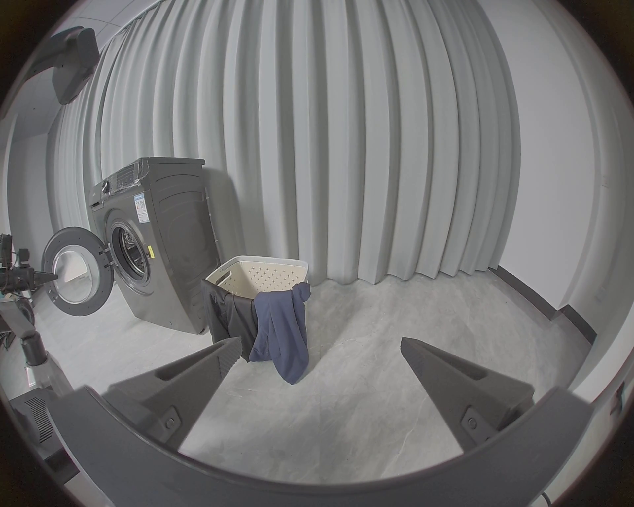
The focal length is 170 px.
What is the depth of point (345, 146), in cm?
80.2
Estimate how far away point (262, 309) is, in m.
0.485
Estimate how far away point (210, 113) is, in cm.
70.8
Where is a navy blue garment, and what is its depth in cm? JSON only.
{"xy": [280, 340], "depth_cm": 50.2}
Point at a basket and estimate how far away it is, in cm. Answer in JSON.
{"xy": [245, 275], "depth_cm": 79.9}
